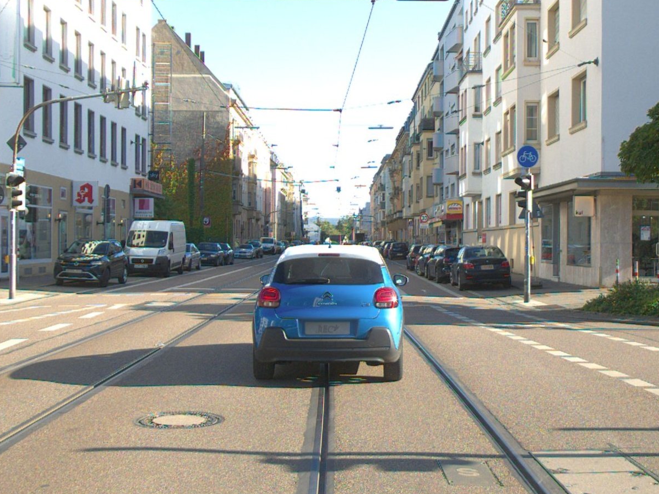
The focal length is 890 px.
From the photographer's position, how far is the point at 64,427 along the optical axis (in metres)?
7.76

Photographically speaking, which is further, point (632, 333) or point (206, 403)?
point (632, 333)

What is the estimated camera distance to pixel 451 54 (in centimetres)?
6281

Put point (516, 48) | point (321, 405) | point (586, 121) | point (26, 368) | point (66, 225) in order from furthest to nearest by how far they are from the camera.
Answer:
point (66, 225) → point (516, 48) → point (586, 121) → point (26, 368) → point (321, 405)

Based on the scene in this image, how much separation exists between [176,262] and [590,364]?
106 ft

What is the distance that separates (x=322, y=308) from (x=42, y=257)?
3027cm

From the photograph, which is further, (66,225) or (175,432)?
(66,225)

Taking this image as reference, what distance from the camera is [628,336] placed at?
50.4 ft

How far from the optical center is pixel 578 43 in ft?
99.0

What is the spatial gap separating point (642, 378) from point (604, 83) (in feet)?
62.2

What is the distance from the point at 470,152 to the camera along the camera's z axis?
51304mm

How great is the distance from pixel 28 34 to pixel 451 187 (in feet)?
124

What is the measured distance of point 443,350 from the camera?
13.0 meters

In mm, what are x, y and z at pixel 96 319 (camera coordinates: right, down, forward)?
(-4710, 1411, 18296)

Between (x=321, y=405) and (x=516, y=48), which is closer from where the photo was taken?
(x=321, y=405)

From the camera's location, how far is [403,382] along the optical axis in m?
9.59

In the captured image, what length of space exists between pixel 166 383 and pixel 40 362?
2793 mm

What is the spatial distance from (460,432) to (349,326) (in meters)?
2.23

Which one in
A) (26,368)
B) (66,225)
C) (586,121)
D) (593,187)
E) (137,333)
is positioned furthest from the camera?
(66,225)

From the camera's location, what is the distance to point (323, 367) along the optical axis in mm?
9236

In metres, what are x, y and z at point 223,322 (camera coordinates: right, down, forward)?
(-2.08, 1.42, 17.64)

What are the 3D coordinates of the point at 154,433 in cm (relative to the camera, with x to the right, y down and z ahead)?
(-142, 145, 733)

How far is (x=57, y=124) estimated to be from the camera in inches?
1475
